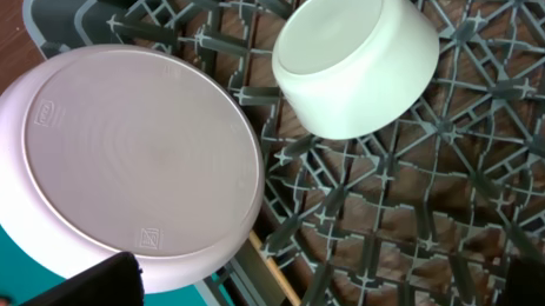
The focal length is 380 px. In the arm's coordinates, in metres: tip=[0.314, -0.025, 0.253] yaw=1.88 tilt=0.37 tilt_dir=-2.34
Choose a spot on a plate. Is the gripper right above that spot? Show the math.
Plate: pixel (125, 163)
Going straight down, the gripper lands at: (374, 149)
Offset right in the image: about -0.146 m
Offset up in the image: about 0.004 m
Image right, in the arm's axes = (cos(yaw), sin(yaw)) = (cos(1.88), sin(1.88)) = (-0.304, 0.953)
Image up, in the arm's axes = (-sin(yaw), cos(yaw)) = (-0.953, -0.304)
Move = offset right * image right + offset up * image up = -0.146 * (-0.304, 0.953) + 0.004 * (-0.953, -0.304) = (0.041, -0.140) m
Target = tip + move = (0.314, -0.025) + (0.041, -0.140) = (0.355, -0.165) m
Length of the move = sqrt(0.041^2 + (-0.140)^2) = 0.146 m
Lined up (within 0.02 m)? 0.146 >= 0.02, so no
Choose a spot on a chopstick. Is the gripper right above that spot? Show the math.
Chopstick: pixel (290, 293)
Going straight down, the gripper lands at: (374, 149)
Offset right in the image: about -0.072 m
Offset up in the image: about -0.134 m
Image right, in the arm's axes = (cos(yaw), sin(yaw)) = (cos(1.88), sin(1.88)) = (-0.304, 0.953)
Image up, in the arm's axes = (-sin(yaw), cos(yaw)) = (-0.953, -0.304)
Move = offset right * image right + offset up * image up = -0.072 * (-0.304, 0.953) + (-0.134) * (-0.953, -0.304) = (0.150, -0.028) m
Target = tip + move = (0.314, -0.025) + (0.150, -0.028) = (0.464, -0.053) m
Length of the move = sqrt(0.150^2 + (-0.028)^2) = 0.153 m
Lined up (within 0.02 m)? 0.153 >= 0.02, so no
